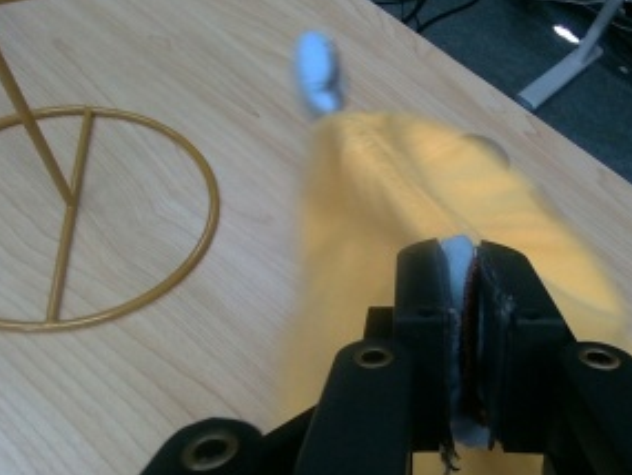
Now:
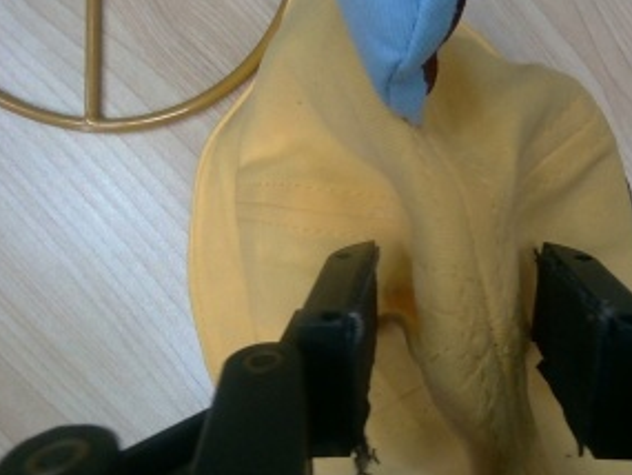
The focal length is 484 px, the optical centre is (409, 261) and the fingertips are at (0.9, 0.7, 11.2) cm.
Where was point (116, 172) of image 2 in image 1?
[64, 359]
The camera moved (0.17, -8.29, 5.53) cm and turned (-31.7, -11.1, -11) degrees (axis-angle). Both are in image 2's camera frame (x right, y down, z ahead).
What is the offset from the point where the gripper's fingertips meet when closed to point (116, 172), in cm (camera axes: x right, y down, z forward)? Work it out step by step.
Same point in image 1: (64, 359)
Lens distortion: small
Without the rotation = (64, 359) rotated by (31.7, 11.1, 11) degrees = (185, 28)
Parallax in y = 28 − 172 = -144 px
Pixels from centre = 28 − 261 = -233 px
Depth = (focal length × move down − pixels from centre × move ahead) ÷ parallax = (484 × (-8.29) − (-233) × 5.53) ÷ (-144) = (-4012.36 − (-1288.49)) ÷ (-144) = -2723.87 ÷ (-144) = 18.9 cm
Right of the camera ≈ -11.6 cm
Down from the camera ≈ -3.5 cm
Offset = (right, down, depth) − fingertips = (-11.6, -3.5, 18.9) − (0.9, 0.7, 11.2) = (-12.5, -4.2, 7.7) cm
Between the fingers? no
